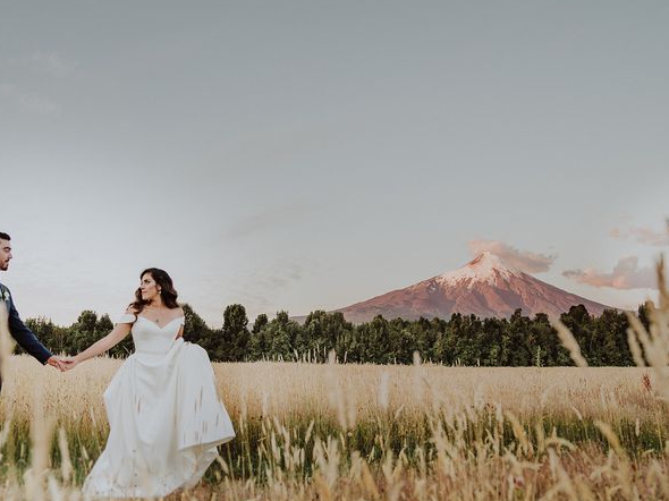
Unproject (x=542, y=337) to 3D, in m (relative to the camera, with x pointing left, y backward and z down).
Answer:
(-13.25, -39.05, 5.54)

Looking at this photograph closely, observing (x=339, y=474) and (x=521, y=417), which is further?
(x=521, y=417)

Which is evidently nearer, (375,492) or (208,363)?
(375,492)

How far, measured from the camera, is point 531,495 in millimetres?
3463

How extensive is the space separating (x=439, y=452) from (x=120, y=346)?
3435cm

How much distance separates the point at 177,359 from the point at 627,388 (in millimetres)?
11043

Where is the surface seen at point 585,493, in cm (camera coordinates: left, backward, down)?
(-100, -243, 97)

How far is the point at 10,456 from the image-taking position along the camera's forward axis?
245 centimetres

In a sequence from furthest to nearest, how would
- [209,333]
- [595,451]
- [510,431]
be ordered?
[209,333] > [510,431] > [595,451]

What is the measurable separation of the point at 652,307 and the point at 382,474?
4399 mm

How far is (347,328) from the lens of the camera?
40.3 m

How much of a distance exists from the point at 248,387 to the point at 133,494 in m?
5.57

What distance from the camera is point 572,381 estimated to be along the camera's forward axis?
1464 cm

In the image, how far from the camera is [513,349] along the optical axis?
38964 millimetres

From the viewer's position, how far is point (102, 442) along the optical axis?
8.28 meters

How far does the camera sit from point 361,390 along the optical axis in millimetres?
11533

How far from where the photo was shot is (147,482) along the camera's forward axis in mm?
2444

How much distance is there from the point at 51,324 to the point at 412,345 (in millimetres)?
24380

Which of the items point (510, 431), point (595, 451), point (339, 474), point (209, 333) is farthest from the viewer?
point (209, 333)

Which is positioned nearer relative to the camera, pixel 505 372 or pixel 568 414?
pixel 568 414

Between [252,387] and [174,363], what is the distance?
17.6ft

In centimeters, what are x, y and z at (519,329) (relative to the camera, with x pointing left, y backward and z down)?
(-1186, -3924, 506)

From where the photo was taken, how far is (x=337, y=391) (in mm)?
3244
